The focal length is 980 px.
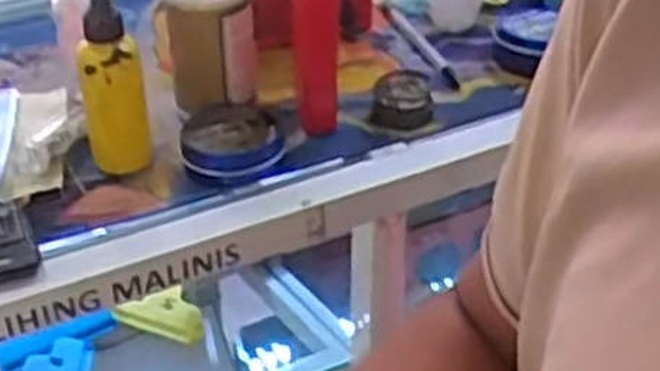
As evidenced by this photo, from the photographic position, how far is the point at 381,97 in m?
0.634

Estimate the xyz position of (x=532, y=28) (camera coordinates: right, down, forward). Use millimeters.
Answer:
(136, -105, 686)

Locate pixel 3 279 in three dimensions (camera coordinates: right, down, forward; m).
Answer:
(-0.170, 0.049, 0.497)

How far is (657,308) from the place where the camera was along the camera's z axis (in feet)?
0.779

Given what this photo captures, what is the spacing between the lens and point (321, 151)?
0.603 m

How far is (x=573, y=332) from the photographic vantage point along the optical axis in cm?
26.6

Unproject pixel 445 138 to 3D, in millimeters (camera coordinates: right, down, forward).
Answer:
(71, -28, 624)

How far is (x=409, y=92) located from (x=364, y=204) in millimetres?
93

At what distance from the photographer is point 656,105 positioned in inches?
10.02

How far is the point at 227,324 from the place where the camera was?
3.457ft

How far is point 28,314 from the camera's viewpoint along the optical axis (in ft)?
1.633

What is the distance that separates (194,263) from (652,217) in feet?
1.096

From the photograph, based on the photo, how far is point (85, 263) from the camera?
20.54 inches

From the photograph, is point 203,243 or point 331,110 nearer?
point 203,243

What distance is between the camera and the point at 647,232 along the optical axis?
0.813 ft

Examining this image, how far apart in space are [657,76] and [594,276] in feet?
0.174

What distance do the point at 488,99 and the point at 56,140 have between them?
281 millimetres

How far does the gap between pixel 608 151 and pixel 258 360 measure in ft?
2.838

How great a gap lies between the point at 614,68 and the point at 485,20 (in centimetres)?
48.9
